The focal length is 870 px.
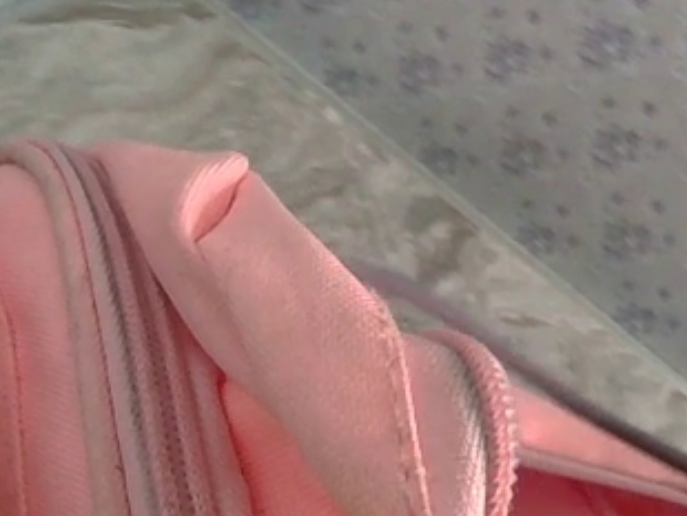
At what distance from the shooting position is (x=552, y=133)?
71.9 centimetres

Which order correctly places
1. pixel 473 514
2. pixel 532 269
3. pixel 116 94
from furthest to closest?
pixel 532 269 → pixel 116 94 → pixel 473 514

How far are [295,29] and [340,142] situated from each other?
0.154 meters

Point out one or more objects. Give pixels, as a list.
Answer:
- student bag (63, 388)

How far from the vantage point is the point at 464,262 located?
2.268ft

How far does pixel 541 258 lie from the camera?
2.594ft

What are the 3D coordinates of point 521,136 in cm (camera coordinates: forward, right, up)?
(73.8, 15.4, 10.5)

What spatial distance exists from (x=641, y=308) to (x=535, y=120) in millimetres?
198

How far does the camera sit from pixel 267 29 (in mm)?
830

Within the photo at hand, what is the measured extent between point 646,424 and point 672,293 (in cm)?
13.4

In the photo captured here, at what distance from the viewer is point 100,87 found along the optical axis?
663mm

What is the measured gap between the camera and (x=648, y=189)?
0.695 metres

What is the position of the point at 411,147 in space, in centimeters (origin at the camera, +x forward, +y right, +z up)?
(81.0, 6.4, 10.3)

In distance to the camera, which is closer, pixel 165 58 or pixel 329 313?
pixel 329 313

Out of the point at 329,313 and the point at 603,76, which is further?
the point at 603,76

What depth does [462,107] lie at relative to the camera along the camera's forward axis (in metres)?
0.755

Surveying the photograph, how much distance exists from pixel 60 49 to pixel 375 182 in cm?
25.5

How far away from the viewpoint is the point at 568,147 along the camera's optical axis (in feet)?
2.353
